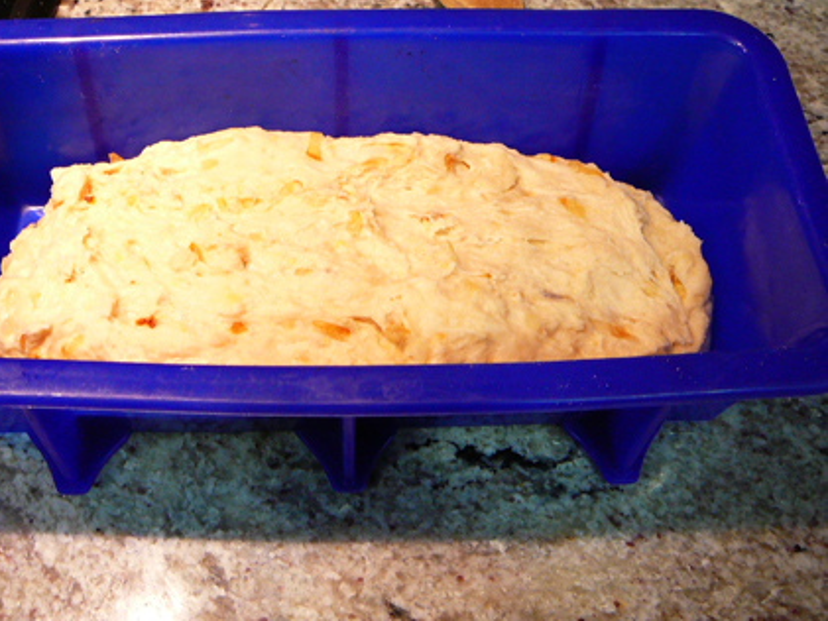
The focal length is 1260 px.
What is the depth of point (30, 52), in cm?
38.8
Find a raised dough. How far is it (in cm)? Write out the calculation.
Pixel: (345, 258)
Edge pixels: (8, 258), (705, 264)
Size in pixels = sqrt((705 - 8)^2 + (264 - 258)^2) = 697 px
True size: about 20.5 cm
Distance from the camera = focal length * true size / size in pixels = 1260 * 20.5 / 697 = 37.1 cm
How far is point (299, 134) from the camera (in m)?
0.403
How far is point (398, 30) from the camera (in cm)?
38.6
